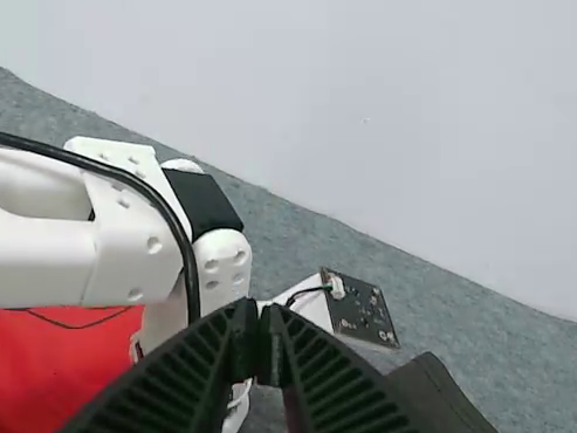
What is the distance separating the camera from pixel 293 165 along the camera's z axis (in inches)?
24.60

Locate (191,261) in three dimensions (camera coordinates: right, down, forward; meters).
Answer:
(-0.033, 0.016, 0.182)

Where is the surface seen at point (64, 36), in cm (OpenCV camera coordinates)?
(-24.3, -19.6, 58.5)

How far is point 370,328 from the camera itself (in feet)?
0.808

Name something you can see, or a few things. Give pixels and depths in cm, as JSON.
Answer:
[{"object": "white wall", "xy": [384, 76], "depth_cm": 56.1}]

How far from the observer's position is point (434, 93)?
1.845ft

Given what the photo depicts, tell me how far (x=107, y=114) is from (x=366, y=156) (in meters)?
0.306

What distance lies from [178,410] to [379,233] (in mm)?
578

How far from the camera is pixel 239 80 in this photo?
0.583 metres

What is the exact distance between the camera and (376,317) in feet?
0.833

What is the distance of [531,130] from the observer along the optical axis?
1.873 ft

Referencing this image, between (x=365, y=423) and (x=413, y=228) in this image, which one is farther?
(x=413, y=228)

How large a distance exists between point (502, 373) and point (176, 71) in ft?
1.561

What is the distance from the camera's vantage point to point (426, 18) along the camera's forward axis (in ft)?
1.729

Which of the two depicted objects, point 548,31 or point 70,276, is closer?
point 70,276

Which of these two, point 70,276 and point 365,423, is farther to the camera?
point 70,276

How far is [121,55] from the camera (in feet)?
1.926

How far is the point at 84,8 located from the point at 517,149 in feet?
1.618
